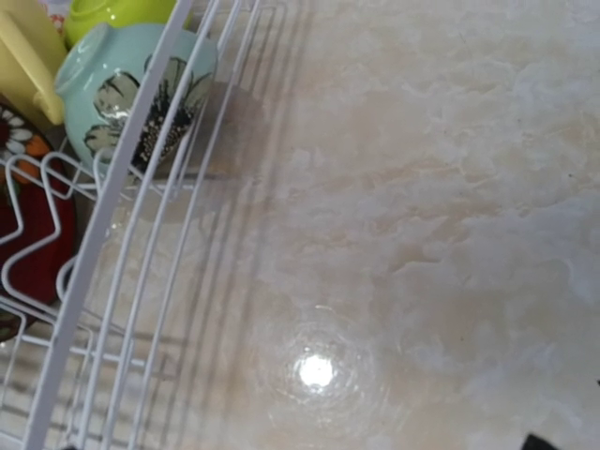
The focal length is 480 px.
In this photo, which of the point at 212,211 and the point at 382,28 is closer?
the point at 212,211

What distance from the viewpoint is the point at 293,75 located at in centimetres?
34.4

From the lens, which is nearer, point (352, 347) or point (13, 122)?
point (352, 347)

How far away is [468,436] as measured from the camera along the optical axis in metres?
0.214

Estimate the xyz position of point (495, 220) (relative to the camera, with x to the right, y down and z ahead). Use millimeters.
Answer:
(113, -3, 258)

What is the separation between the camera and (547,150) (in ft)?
0.877

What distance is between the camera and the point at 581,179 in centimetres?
25.4

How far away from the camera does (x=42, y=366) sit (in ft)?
0.955

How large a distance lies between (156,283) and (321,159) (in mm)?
132

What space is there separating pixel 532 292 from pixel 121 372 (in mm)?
218

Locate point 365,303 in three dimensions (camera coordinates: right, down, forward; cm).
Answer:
(3.8, 4.2, 25.7)

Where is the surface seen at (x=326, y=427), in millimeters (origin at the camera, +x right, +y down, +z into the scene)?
(16, 103, 234)

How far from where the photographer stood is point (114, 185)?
0.628ft

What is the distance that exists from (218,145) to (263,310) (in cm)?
12.7

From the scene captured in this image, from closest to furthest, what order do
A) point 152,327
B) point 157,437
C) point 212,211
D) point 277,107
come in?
point 157,437 < point 152,327 < point 212,211 < point 277,107

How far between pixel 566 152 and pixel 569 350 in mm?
119

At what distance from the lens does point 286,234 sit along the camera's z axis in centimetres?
28.8

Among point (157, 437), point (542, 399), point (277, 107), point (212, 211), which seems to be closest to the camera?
point (542, 399)

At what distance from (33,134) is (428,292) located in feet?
0.897

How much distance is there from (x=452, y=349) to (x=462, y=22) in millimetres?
236

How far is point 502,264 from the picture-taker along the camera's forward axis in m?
0.246

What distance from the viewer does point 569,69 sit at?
0.287 meters

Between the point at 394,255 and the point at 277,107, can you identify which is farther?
the point at 277,107
